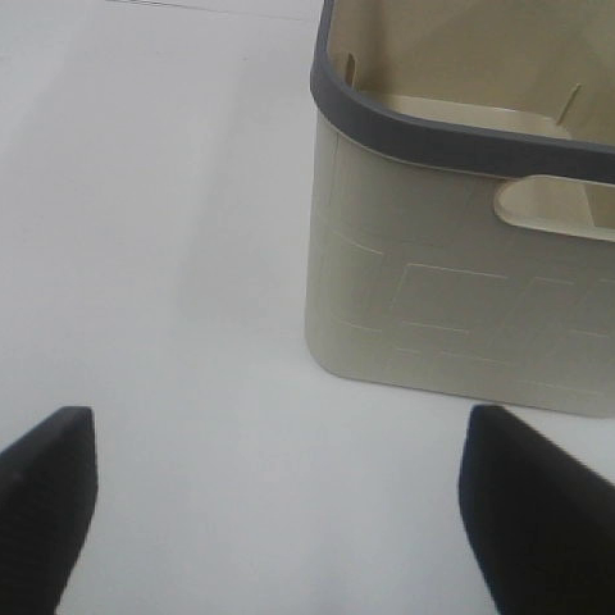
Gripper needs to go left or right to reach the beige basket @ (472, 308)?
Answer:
right
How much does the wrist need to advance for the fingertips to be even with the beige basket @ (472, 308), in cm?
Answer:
about 19.5 cm
